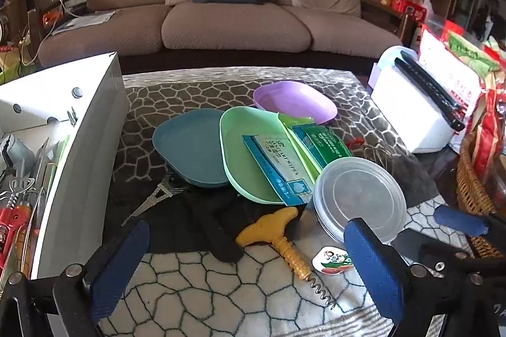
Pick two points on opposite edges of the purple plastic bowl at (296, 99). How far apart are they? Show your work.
Actual size ≈ 14.5 cm
Opposite edges: (256, 89), (337, 110)
Apparent size = √((337 − 256)² + (110 − 89)²) = 84 px
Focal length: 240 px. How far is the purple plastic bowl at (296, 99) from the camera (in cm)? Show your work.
Distance from the camera = focal length × actual size ÷ apparent size = 240 × 14.5 ÷ 84 = 41.4 cm
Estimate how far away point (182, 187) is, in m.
0.272
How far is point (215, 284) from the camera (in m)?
0.198
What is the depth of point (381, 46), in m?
1.038
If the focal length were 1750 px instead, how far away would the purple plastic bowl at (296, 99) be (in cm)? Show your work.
Distance from the camera = focal length × actual size ÷ apparent size = 1750 × 14.5 ÷ 84 = 302.1 cm
